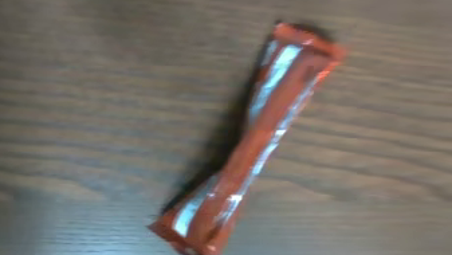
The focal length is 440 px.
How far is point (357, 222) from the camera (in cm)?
32.6
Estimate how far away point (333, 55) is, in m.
0.30
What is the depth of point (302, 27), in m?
0.32
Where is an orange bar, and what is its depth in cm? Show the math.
Position in the image: (301, 59)
Edges: (179, 251), (314, 33)
Span in pixels = sqrt((314 - 179)**2 + (251 - 33)**2) = 256 px
Actual span ~ 17.2 cm
Depth = focal length * actual span / span in pixels = 440 * 17.2 / 256 = 29.6 cm
